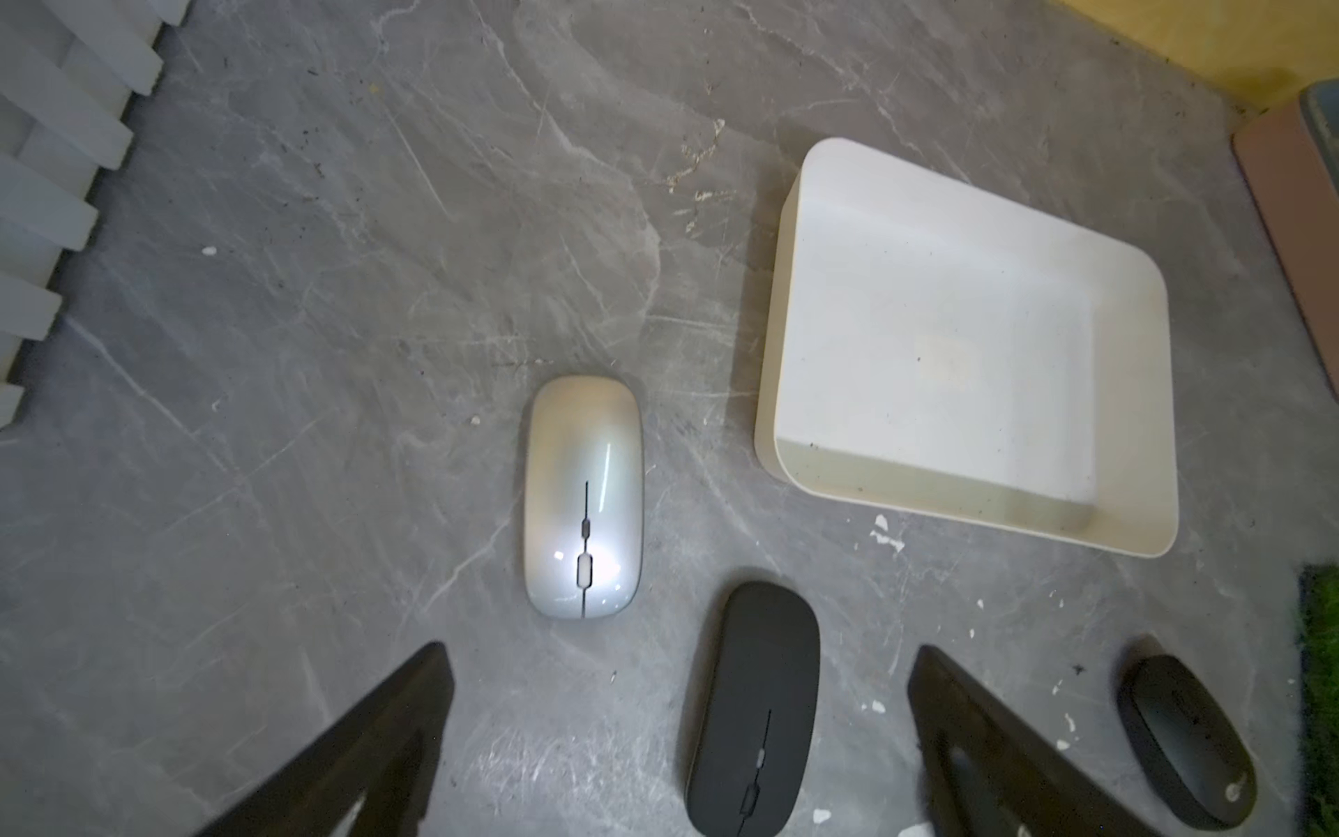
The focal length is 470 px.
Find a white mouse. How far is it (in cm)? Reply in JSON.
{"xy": [583, 451], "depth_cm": 22.1}
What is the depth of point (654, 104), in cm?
28.5
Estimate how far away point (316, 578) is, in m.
0.208
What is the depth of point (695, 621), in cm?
24.8
